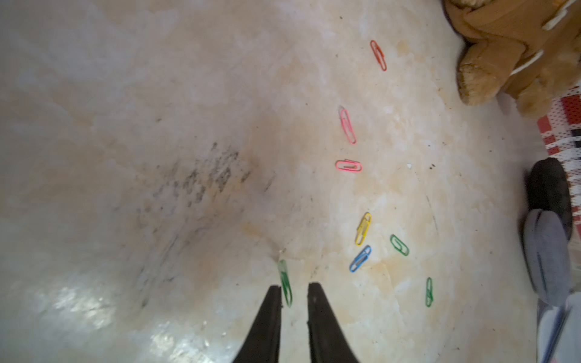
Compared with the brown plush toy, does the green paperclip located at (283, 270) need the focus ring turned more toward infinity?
No
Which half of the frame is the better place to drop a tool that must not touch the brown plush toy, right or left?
Left
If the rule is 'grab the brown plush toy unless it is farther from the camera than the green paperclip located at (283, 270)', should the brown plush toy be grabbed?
No
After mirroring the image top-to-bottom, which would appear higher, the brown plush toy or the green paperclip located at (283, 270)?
The green paperclip
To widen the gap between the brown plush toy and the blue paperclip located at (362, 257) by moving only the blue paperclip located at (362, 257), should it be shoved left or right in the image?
Left
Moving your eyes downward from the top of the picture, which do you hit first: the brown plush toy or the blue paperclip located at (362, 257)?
The brown plush toy
